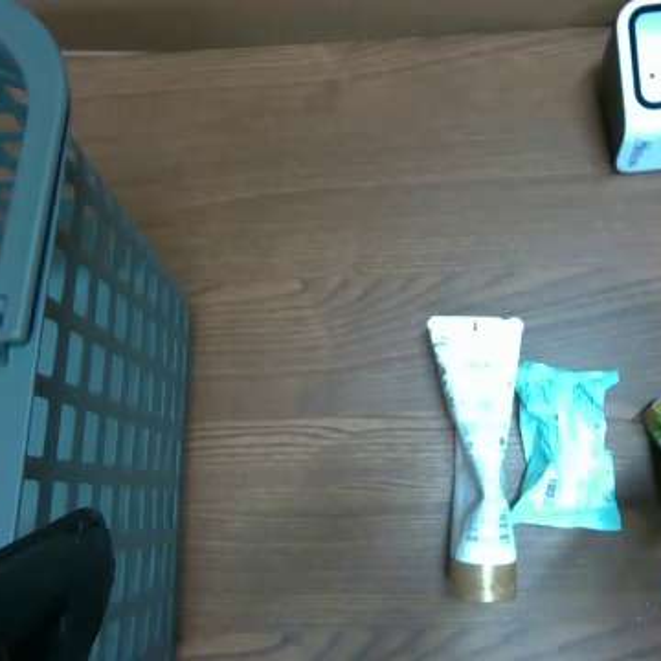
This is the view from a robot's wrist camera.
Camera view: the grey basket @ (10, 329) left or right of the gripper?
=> Left.
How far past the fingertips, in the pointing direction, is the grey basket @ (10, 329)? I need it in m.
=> 0.13 metres.
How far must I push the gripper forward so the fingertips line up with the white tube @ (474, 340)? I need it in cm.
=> 35 centimetres.
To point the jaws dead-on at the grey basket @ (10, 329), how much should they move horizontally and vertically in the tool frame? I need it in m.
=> 0.15 metres left / 0.03 metres down.
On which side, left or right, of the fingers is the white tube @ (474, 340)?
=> Right.
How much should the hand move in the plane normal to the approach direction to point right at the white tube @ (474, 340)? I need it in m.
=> 0.05 metres right / 0.14 metres down.
